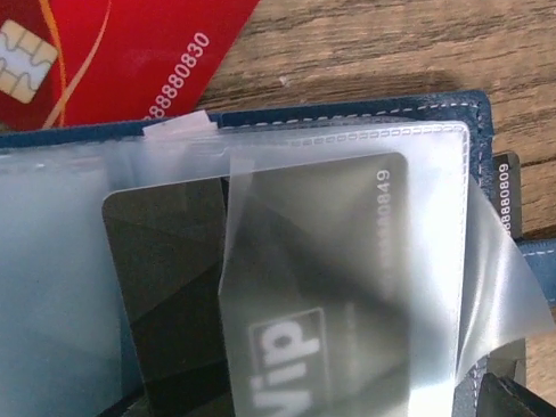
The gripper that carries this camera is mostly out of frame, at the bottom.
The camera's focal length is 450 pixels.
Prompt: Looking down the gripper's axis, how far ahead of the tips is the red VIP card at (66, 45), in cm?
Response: 1.1 centimetres.

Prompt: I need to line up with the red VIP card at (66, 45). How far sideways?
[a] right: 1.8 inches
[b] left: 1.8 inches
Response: [b]

